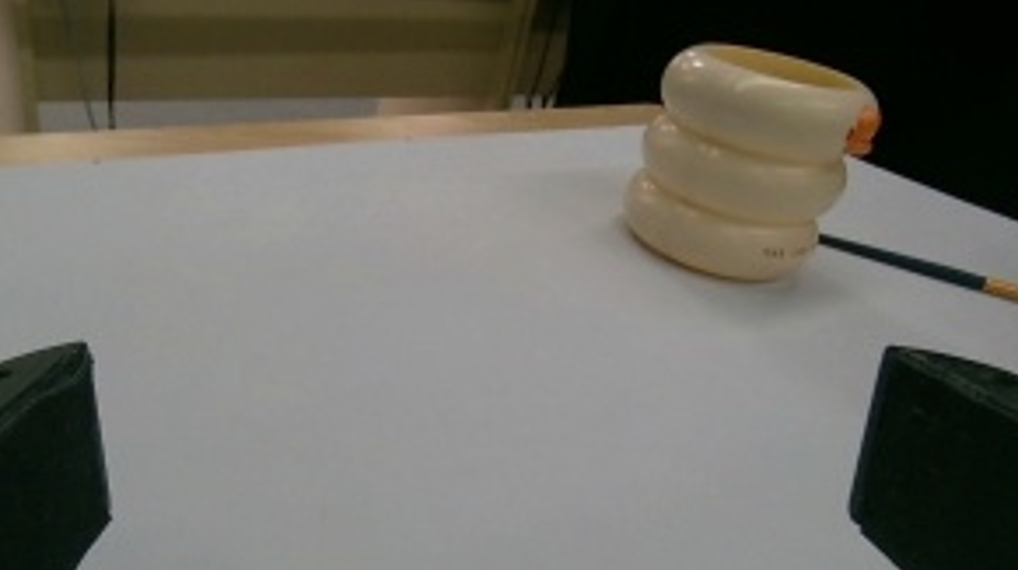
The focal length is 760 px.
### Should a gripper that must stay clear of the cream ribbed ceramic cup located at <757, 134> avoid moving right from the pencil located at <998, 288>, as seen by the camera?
No.

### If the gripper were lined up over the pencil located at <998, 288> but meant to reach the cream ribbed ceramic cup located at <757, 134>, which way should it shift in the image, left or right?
Left.

